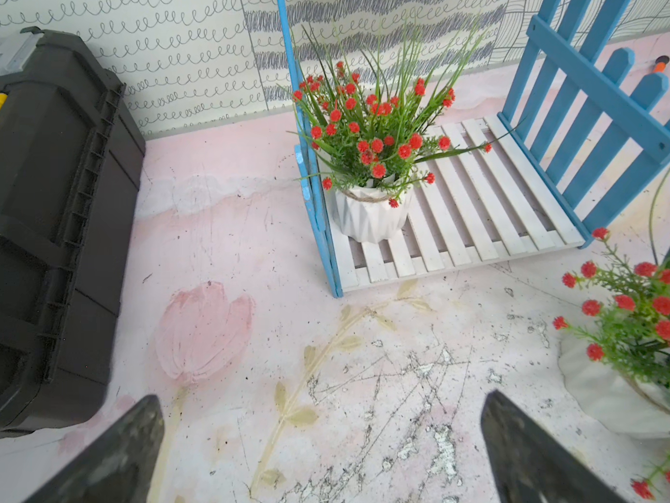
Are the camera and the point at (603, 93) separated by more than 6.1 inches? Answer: yes
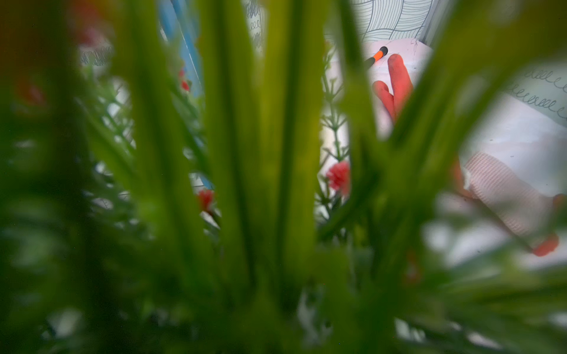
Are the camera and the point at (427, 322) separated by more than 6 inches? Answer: no
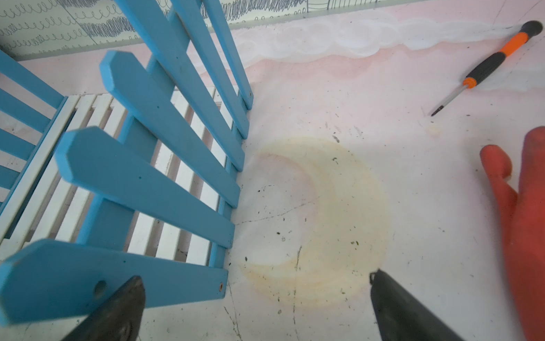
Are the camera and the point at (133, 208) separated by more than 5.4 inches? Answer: no
